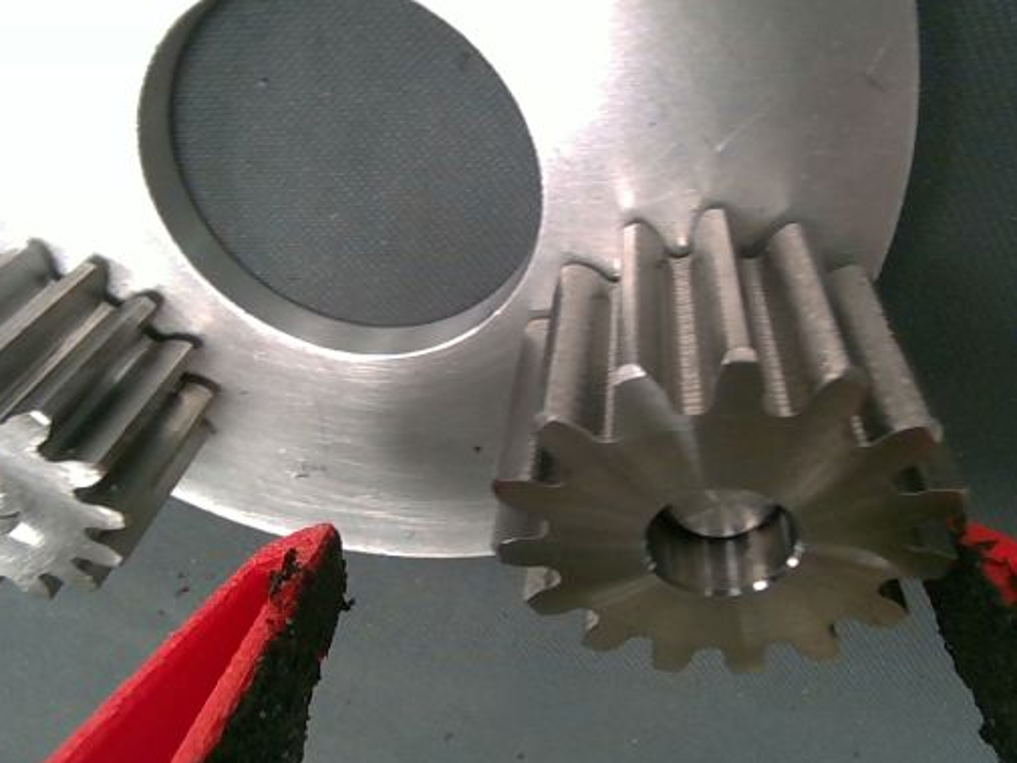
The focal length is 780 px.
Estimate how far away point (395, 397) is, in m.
0.114
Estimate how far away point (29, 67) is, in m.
0.090
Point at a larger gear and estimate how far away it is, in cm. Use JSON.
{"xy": [723, 441], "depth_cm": 7.4}
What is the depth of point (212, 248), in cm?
10.8
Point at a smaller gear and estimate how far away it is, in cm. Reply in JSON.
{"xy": [61, 415], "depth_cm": 9.0}
